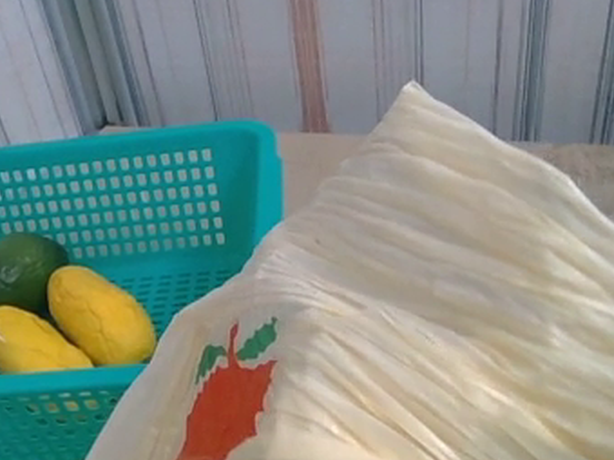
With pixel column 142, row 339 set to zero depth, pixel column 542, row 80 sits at 10.2 inches.
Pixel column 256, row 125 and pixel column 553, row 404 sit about 17.0 inches from each other.
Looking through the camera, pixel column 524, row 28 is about 26.7 inches away.
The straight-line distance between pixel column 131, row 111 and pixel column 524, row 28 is 17.7 inches.
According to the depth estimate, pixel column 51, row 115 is 30.6 inches from the camera.
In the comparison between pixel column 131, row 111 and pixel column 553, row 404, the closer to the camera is pixel column 553, row 404.
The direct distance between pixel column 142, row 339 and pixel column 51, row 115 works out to 16.9 inches.
